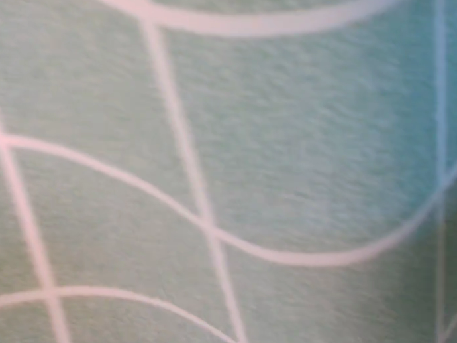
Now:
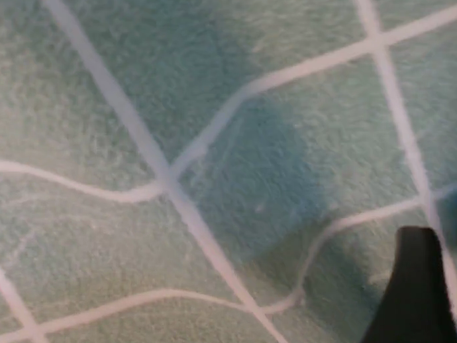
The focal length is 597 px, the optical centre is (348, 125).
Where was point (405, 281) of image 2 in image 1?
on the gripper
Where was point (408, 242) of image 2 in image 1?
on the gripper
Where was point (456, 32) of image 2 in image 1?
out of view
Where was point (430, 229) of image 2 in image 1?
on the gripper
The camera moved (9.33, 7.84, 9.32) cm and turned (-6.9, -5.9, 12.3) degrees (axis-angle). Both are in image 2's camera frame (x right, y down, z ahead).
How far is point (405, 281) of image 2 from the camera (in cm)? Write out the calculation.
Match in image 1: it moves with the camera, so can't triangulate
Depth by eye ≈ 9.3 cm
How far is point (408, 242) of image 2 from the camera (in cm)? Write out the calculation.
Match in image 1: it moves with the camera, so can't triangulate
Depth by eye ≈ 10.8 cm
